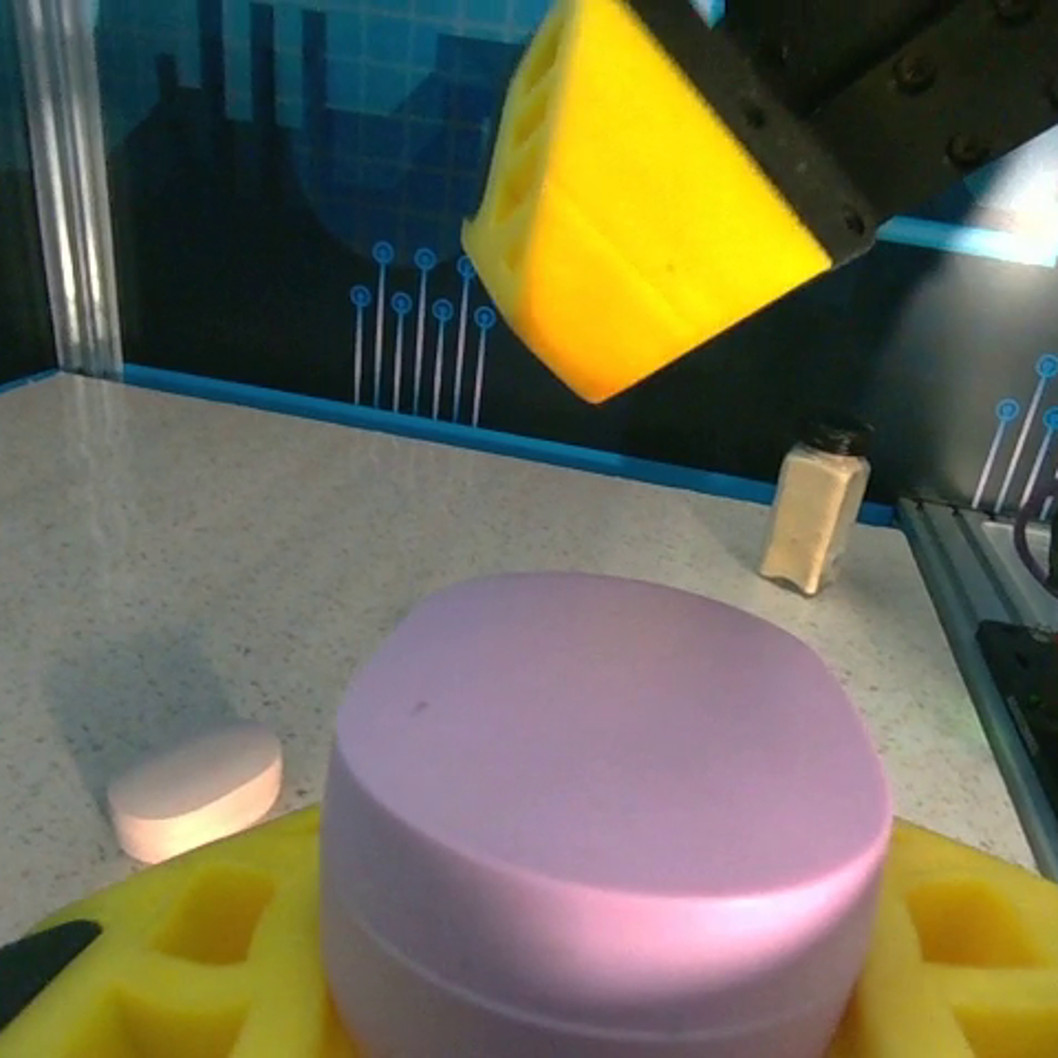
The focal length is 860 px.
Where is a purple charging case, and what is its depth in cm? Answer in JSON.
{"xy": [607, 825], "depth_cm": 4.7}
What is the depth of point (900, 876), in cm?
6.6
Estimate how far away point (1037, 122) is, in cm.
13.0
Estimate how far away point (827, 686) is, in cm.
6.7
